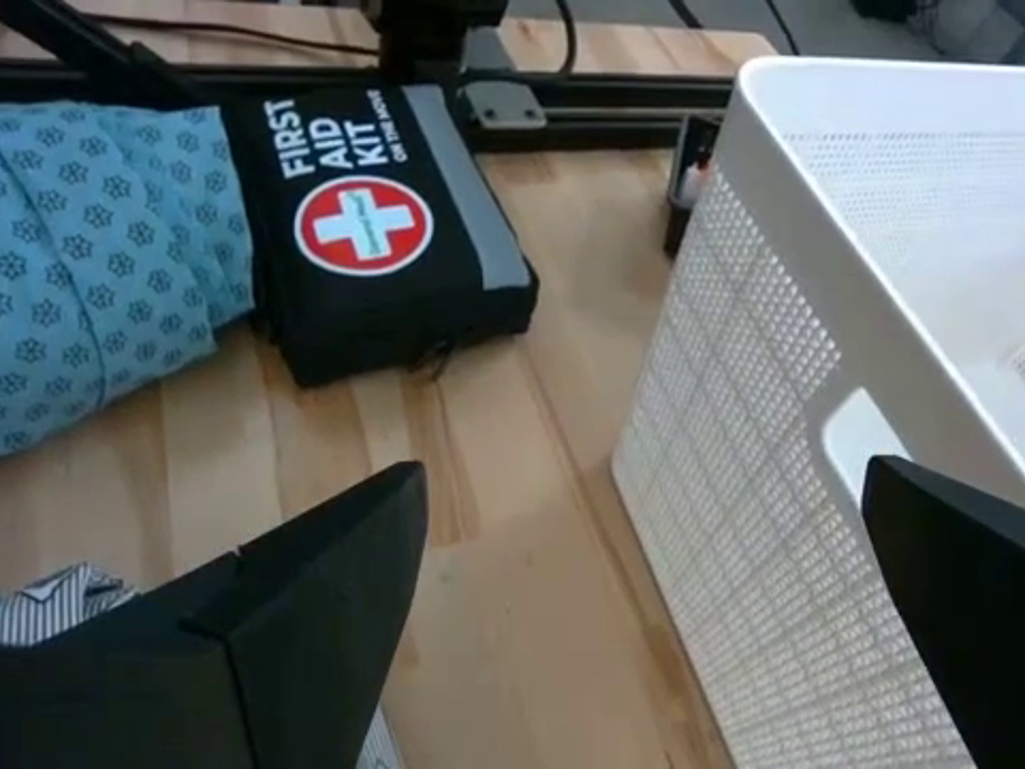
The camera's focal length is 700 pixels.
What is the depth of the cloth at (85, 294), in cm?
29.1
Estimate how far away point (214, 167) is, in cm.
31.0
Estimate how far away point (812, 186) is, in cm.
18.1
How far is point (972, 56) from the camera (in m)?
2.881
